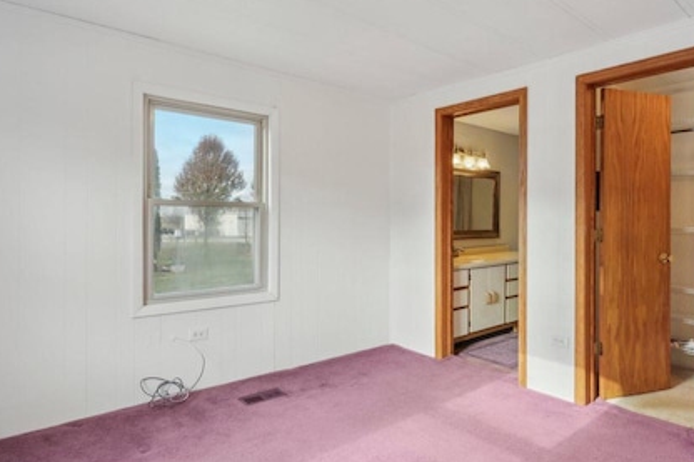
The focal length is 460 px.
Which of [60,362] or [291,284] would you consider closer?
[60,362]

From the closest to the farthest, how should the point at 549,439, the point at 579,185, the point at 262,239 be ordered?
the point at 549,439, the point at 579,185, the point at 262,239

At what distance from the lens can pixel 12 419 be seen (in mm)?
2652

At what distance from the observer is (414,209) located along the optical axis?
434 cm

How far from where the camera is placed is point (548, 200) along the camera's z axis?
3.27 m

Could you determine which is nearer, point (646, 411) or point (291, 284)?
point (646, 411)

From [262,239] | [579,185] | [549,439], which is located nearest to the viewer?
[549,439]

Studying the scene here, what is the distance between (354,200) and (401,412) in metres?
1.95

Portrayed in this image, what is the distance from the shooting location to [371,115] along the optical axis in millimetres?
4389

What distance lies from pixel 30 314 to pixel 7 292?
17 cm

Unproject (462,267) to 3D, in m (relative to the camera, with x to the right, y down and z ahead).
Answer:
(1.11, 0.35, 4.40)

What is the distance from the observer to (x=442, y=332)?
411cm

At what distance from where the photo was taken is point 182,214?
3.31 metres

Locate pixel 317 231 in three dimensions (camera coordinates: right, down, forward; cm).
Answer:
(-24, 0, 400)

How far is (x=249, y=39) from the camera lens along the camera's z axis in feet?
9.84

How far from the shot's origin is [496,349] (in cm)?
439

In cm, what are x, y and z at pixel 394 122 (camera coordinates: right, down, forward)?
(47, -107, 454)

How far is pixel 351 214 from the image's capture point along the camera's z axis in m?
4.23

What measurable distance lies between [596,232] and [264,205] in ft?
8.00

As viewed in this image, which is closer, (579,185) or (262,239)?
(579,185)

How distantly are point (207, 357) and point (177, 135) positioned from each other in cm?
159

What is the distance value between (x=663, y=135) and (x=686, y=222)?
1046 millimetres

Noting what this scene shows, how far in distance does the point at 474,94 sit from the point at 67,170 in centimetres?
298
